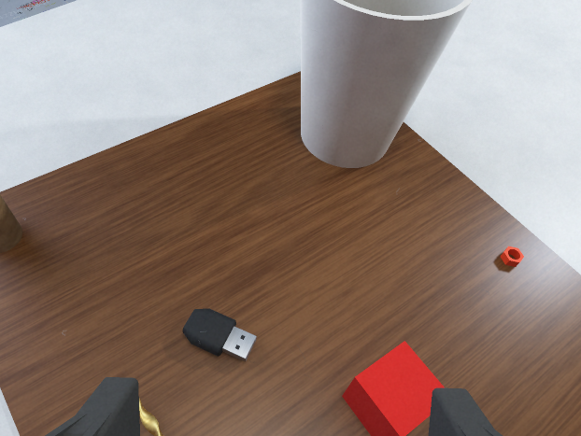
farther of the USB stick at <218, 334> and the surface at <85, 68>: The surface at <85, 68>
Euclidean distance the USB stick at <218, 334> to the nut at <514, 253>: 170 millimeters
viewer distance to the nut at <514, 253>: 267 millimeters
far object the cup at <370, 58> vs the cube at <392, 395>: The cup
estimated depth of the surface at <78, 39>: 346 millimeters
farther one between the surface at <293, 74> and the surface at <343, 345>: The surface at <293, 74>
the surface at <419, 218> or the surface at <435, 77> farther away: The surface at <435, 77>
